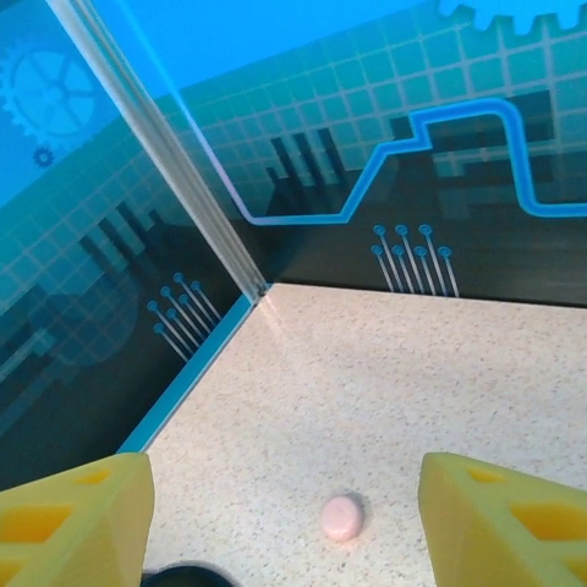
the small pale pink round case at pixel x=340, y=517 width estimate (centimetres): 4.9
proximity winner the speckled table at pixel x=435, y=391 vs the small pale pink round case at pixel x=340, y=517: small pale pink round case
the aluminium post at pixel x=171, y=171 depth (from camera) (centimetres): 84.5
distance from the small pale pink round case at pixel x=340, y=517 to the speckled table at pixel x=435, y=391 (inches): 7.9
